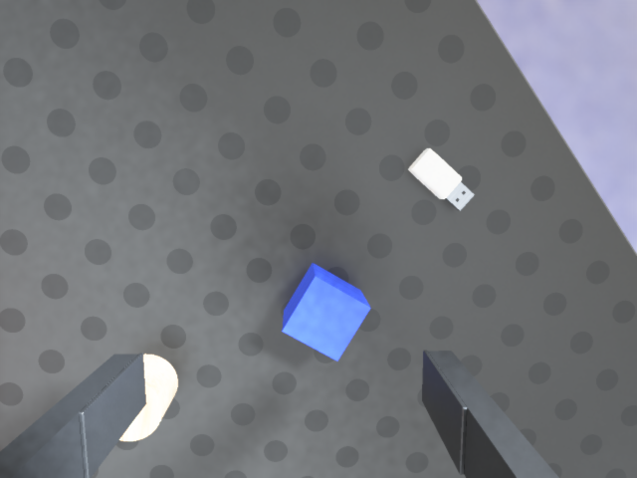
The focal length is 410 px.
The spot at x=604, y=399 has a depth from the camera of 261 millimeters.
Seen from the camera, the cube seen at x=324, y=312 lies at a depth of 207 millimeters.
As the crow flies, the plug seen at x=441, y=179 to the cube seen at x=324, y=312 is 96 millimeters.
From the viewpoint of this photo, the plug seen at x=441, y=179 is 224 millimeters away.
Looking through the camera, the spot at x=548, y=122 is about 233 millimeters away.
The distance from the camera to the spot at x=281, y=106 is 223 millimeters.
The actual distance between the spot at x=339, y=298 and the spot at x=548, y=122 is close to 156 millimeters.
